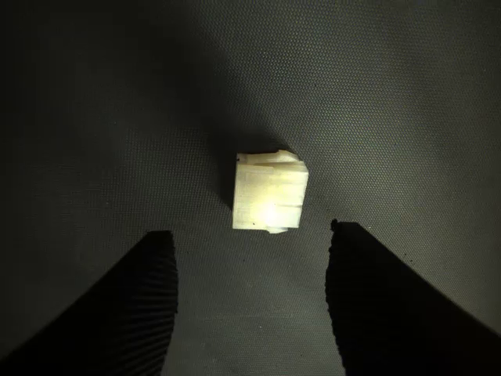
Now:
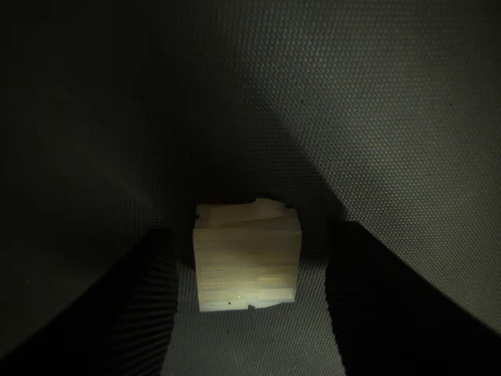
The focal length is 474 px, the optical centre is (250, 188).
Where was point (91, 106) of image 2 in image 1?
[165, 71]
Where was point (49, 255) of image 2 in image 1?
[117, 187]
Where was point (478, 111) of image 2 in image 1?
[446, 95]
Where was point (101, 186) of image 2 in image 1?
[164, 134]
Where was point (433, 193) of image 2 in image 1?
[411, 157]
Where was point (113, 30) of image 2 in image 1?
[189, 15]
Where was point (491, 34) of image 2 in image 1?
[456, 37]
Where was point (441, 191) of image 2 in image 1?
[417, 157]
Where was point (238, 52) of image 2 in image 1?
[275, 37]
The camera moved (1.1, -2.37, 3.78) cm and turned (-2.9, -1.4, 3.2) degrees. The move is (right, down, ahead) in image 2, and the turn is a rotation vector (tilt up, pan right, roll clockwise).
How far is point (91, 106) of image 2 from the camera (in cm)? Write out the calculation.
Same point in image 1: (165, 71)
Lens distortion: small
Corrected for the turn = (165, 71) rotated by (2.9, 1.4, -3.2) degrees = (169, 50)
Shift in x = 169 - 91 = 78 px
Pixels from centre = 169 - 250 = -81 px
Depth = (focal length * move right - pixels from centre * move ahead) / shift = (474 * 1.1 - (-81) * 3.78) / 78 = (521.4 - (-306.18)) / 78 = 827.58 / 78 = 10.6 cm
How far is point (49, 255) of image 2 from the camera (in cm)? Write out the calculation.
Same point in image 1: (117, 187)
Lens distortion: small
Corrected for the turn = (117, 187) rotated by (2.9, 1.4, -3.2) degrees = (129, 170)
Shift in y = 170 - 255 = -85 px
Pixels from centre = 170 - 188 = -18 px
Depth = (focal length * move down - pixels from centre * move ahead) / shift = (474 * (-2.37) - (-18) * 3.78) / (-85) = (-1123.38 - (-68.04)) / (-85) = -1055.34 / (-85) = 12.4 cm
